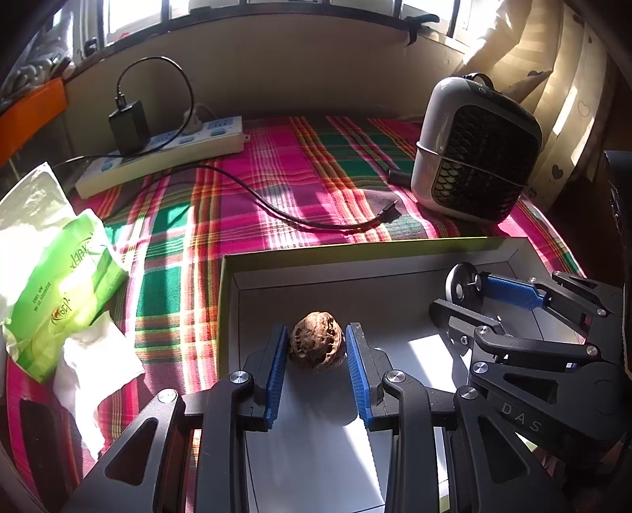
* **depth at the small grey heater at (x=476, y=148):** 14.5 cm
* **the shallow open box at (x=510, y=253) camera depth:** 16.9 cm
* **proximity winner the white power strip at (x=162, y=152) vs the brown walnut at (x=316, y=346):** the brown walnut
